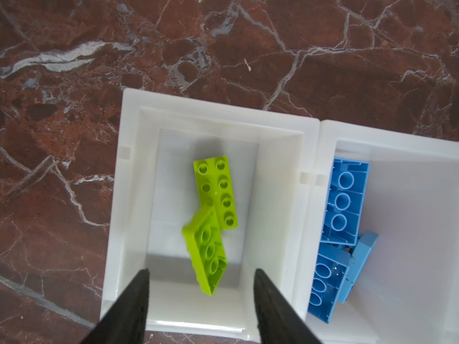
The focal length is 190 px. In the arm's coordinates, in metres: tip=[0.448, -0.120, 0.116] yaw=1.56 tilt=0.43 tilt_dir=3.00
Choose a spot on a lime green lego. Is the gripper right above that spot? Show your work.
Lime green lego: pixel (201, 232)
Going straight down, the gripper lands at: (194, 239)
Gap right in the picture: about 0.005 m
Gap up in the picture: about 0.004 m
Picture right, in the arm's axes = (cos(yaw), sin(yaw)) = (cos(1.56), sin(1.56)) = (0.011, 1.000)
Picture up, in the arm's axes = (-sin(yaw), cos(yaw)) = (-1.000, 0.011)
Move = gap right * picture right + gap up * picture up = 0.005 * (0.011, 1.000) + 0.004 * (-1.000, 0.011) = (-0.004, 0.005) m
New position = tip + move = (0.448, -0.120) + (-0.004, 0.005) = (0.444, -0.115) m
Distance to move = sqrt((-0.004)^2 + 0.005^2) = 0.006 m
Lined up (within 0.02 m)? 0.006 < 0.02, so yes
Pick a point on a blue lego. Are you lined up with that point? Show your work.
Blue lego: pixel (350, 171)
Going straight down, the gripper lands at: (194, 239)
Gap right in the picture: about 0.124 m
Gap up in the picture: about 0.048 m
Picture right, in the arm's axes = (cos(yaw), sin(yaw)) = (cos(1.56), sin(1.56)) = (0.011, 1.000)
Picture up, in the arm's axes = (-sin(yaw), cos(yaw)) = (-1.000, 0.011)
Move = gap right * picture right + gap up * picture up = 0.124 * (0.011, 1.000) + 0.048 * (-1.000, 0.011) = (-0.047, 0.125) m
New position = tip + move = (0.448, -0.120) + (-0.047, 0.125) = (0.401, 0.005) m
Distance to move = sqrt((-0.047)^2 + 0.125^2) = 0.134 m
Lined up (within 0.02 m)? 0.134 >= 0.02, so no
